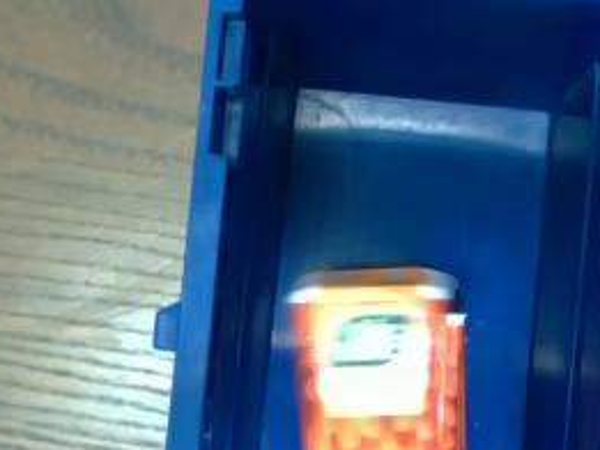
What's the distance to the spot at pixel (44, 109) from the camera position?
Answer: 25.2 cm.
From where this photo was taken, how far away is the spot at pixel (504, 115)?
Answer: 23.1 cm.
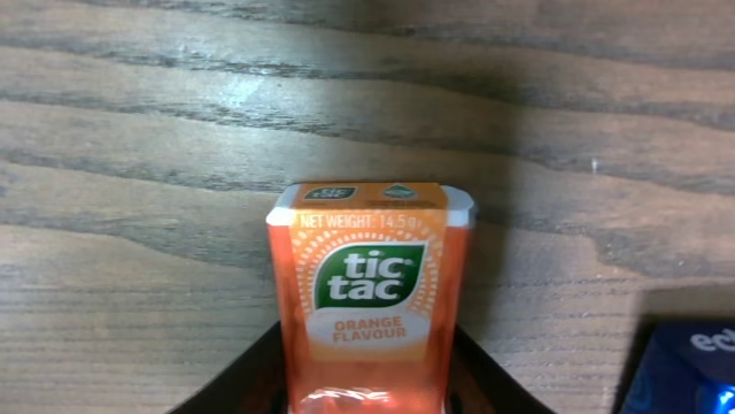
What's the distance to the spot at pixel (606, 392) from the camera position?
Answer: 10.3 cm.
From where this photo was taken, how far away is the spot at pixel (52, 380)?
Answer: 10.2 cm.
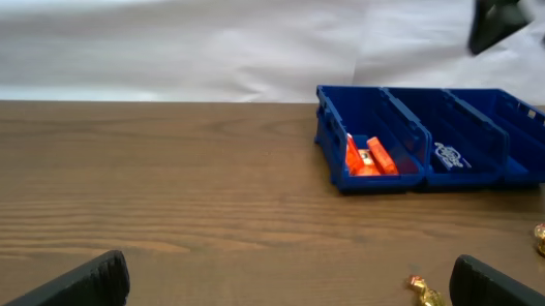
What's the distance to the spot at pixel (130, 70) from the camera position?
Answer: 58.3 cm.
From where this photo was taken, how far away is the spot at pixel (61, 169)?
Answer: 42.6 cm.
